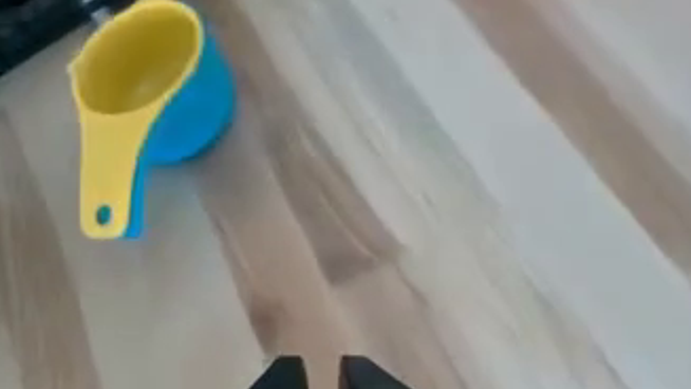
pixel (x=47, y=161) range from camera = 437 millimetres
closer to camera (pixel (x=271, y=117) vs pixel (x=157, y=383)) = pixel (x=157, y=383)
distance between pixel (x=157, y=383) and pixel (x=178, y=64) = 180 millimetres
